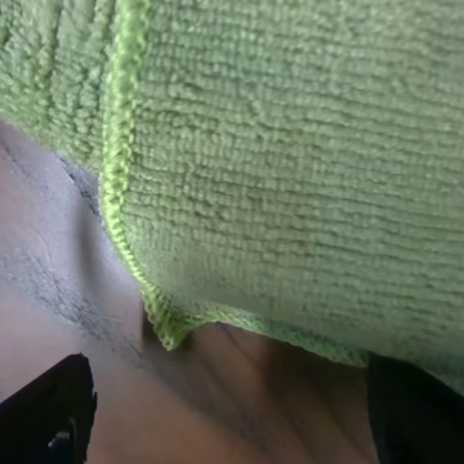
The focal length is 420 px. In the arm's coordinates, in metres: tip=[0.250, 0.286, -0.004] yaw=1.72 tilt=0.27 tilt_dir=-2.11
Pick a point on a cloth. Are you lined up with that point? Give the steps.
Cloth: pixel (459, 219)
Going straight down, the gripper lands at: (229, 360)
Offset right in the image ≈ 0.042 m
Offset up in the image ≈ 0.042 m
Image right, in the arm's axes = (cos(yaw), sin(yaw)) = (cos(1.72), sin(1.72)) = (-0.149, 0.989)
Image up, in the arm's axes = (-sin(yaw), cos(yaw)) = (-0.989, -0.149)
Move = offset right × image right + offset up × image up = 0.042 × (-0.149, 0.989) + 0.042 × (-0.989, -0.149) = (-0.048, 0.035) m
Goal = tip + move = (0.250, 0.286) + (-0.048, 0.035) = (0.202, 0.321) m
Distance to move = √((-0.048)² + 0.035²) = 0.059 m
Lined up (within 0.02 m)? 0.059 ≥ 0.02, so no
